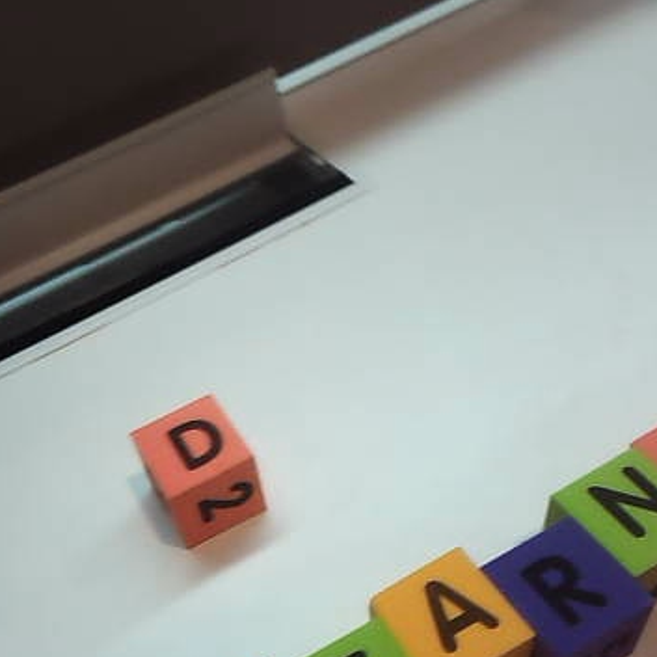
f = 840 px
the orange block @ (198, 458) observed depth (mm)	433
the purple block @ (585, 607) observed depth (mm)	351
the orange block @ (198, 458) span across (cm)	5
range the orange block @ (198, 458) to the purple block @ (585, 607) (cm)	19
